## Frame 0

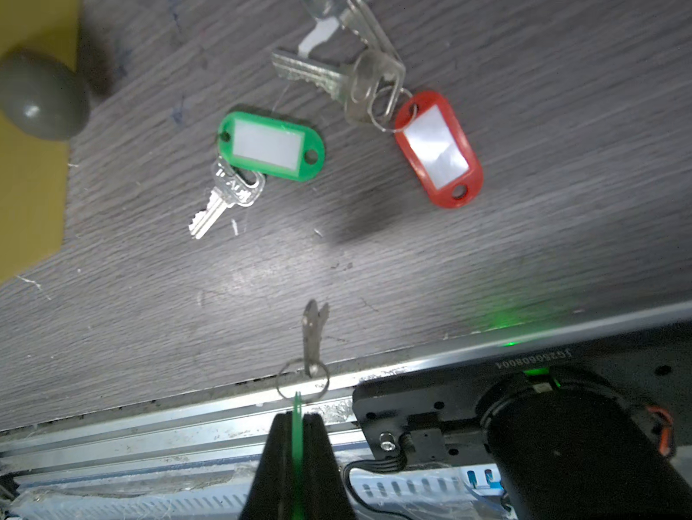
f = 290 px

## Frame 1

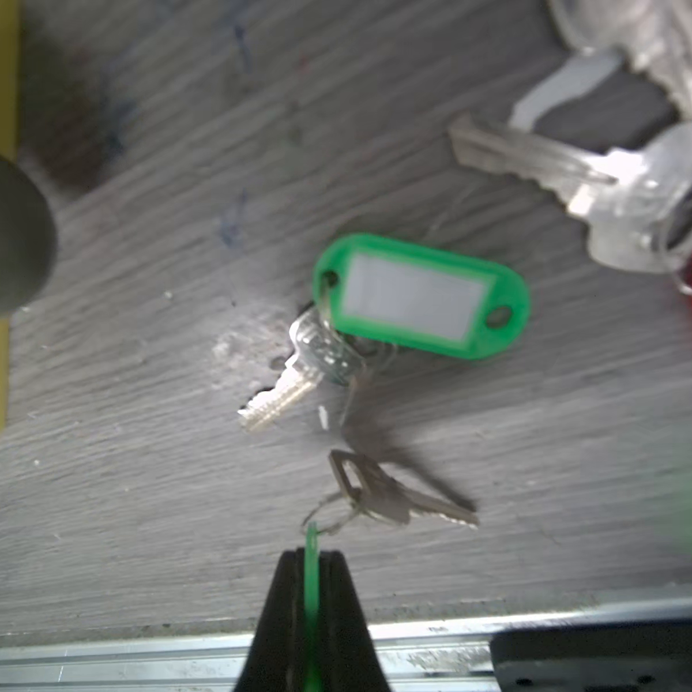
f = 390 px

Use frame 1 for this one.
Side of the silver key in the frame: right.
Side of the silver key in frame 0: left.
